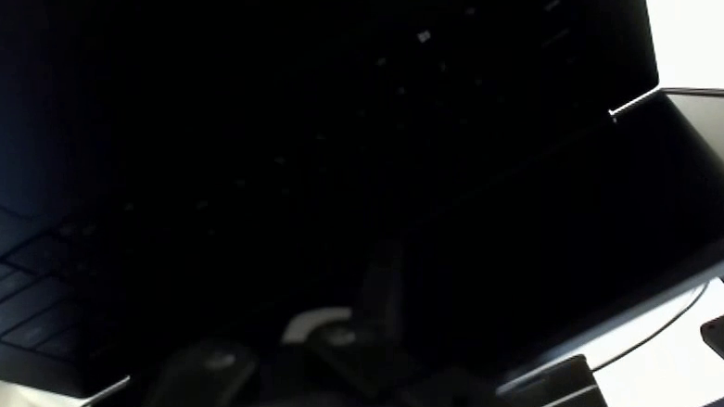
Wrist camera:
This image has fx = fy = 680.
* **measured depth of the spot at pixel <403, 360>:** 10.6 cm
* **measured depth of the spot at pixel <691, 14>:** 29.8 cm
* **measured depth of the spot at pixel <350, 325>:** 12.0 cm
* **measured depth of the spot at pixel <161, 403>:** 10.3 cm
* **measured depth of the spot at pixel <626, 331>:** 62.2 cm
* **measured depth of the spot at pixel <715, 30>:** 31.1 cm
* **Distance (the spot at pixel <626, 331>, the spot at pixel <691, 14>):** 39.9 cm
